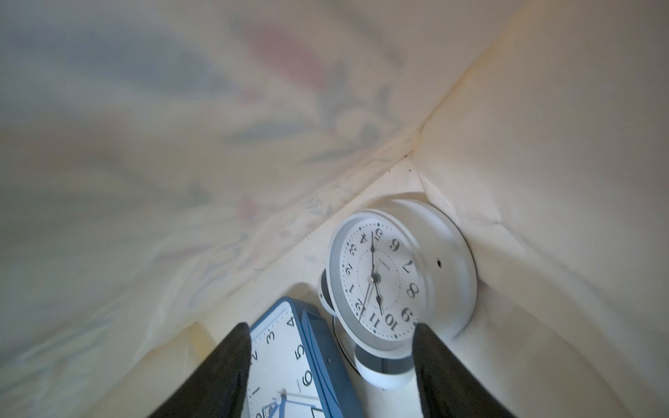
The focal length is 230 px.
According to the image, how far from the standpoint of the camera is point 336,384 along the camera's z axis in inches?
7.57

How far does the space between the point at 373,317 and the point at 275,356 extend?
12.1 cm

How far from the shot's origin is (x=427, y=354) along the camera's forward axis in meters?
0.081

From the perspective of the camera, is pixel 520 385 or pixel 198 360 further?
pixel 198 360

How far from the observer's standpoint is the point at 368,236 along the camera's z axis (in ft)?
0.633

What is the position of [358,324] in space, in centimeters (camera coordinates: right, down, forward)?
(2.2, 9.1, 19.2)

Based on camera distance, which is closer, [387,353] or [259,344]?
[387,353]

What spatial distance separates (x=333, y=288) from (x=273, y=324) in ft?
0.303

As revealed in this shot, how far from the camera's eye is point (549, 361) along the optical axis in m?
0.161

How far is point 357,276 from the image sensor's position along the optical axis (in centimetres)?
19.8

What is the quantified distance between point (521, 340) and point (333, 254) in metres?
0.154

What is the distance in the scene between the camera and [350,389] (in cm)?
20.3

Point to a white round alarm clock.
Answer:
(395, 275)

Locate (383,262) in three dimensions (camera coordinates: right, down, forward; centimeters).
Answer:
(4.1, 4.2, 18.4)

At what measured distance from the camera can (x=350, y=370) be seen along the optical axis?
22.0 centimetres

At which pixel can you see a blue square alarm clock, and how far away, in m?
(300, 362), 0.220 m

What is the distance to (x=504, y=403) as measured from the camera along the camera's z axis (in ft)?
0.533

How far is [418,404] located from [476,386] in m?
0.163
